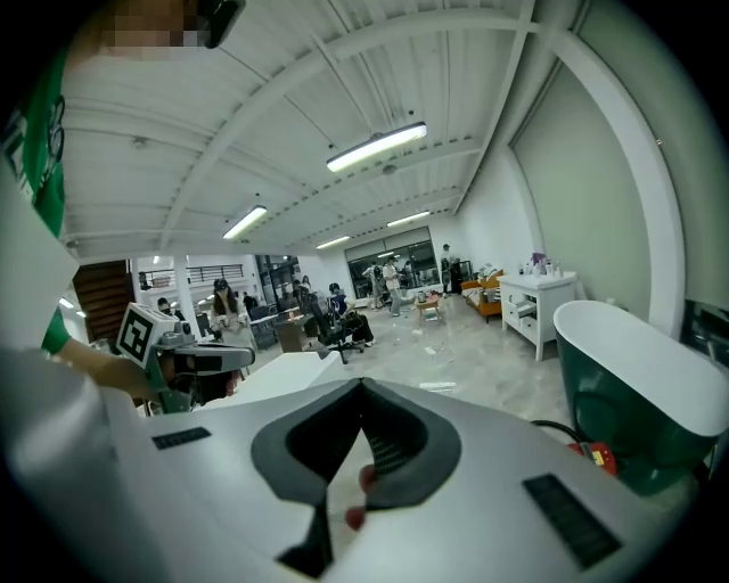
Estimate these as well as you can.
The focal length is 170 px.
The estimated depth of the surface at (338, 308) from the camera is 2575 millimeters.
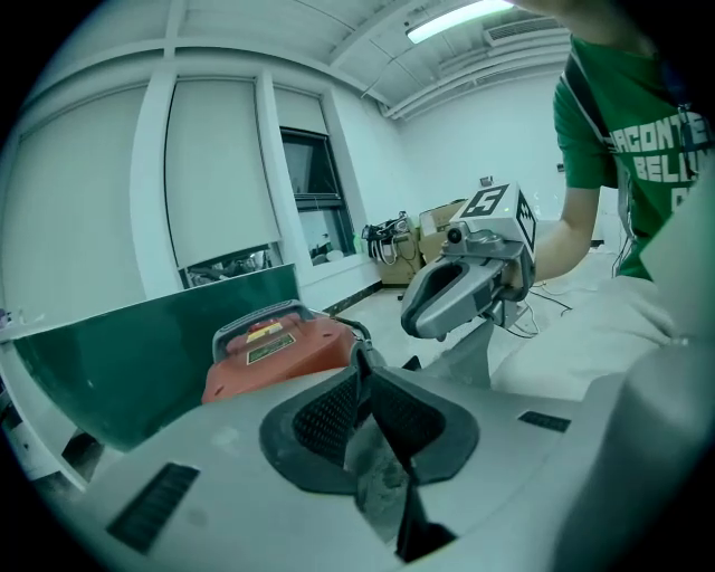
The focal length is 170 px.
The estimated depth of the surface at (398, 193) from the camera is 2097 millimeters.
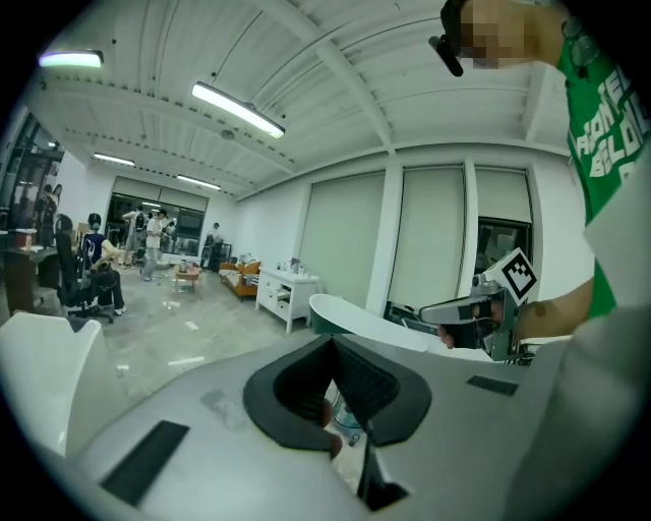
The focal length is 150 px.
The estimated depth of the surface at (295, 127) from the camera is 1762 millimeters.
